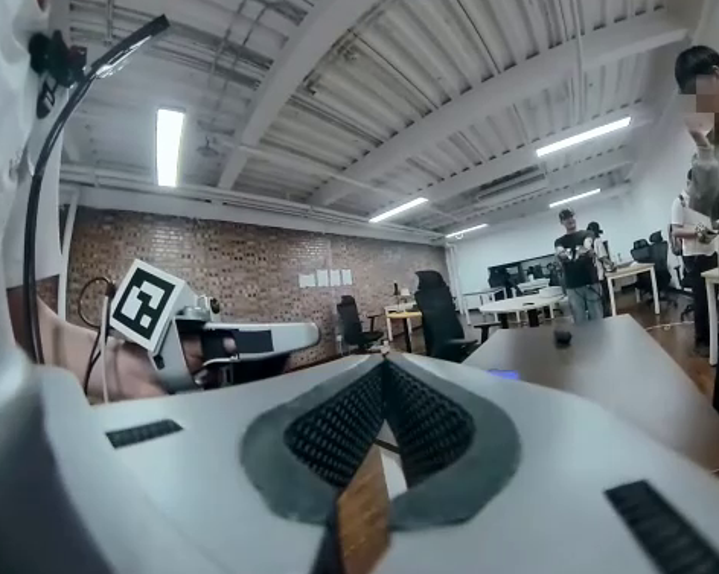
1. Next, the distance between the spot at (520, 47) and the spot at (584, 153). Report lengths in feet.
10.0 feet
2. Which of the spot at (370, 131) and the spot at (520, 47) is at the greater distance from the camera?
the spot at (370, 131)
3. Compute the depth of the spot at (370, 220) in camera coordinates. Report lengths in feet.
13.2 feet
